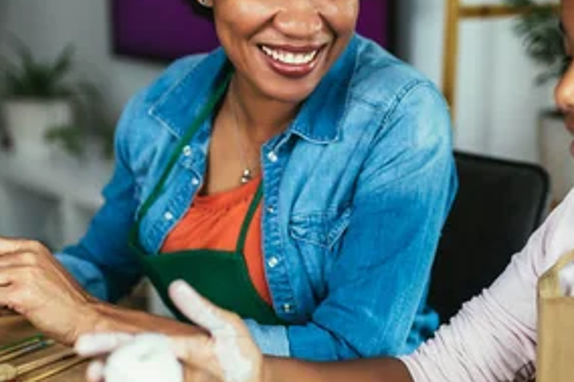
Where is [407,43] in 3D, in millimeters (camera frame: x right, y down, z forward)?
(292, -357, 2832)

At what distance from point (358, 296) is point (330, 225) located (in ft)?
0.46

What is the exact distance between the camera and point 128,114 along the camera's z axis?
188 cm

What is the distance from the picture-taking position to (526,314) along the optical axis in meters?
1.28

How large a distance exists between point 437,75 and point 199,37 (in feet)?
2.96

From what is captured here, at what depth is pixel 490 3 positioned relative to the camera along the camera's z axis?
8.84ft

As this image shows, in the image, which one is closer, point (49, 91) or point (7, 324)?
point (7, 324)

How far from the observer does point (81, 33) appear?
13.8 ft

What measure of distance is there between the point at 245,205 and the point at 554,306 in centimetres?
61

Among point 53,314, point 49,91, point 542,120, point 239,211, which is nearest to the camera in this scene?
point 53,314

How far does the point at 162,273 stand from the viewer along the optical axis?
170cm

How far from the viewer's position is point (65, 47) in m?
4.35

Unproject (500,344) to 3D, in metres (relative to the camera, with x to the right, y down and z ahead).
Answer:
(0.24, 0.17, 1.30)

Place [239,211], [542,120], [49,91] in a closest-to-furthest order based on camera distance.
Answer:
[239,211], [542,120], [49,91]

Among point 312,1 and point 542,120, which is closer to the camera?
point 312,1

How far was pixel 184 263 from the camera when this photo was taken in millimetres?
1658

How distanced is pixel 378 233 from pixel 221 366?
48 cm

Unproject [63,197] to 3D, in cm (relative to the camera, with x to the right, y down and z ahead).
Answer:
(-66, 2, 347)

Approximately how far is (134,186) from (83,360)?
1.66ft

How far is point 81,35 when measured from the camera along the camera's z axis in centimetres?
422

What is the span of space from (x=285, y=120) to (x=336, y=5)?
19 cm

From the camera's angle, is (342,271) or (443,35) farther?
(443,35)

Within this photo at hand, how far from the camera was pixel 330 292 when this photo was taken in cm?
157
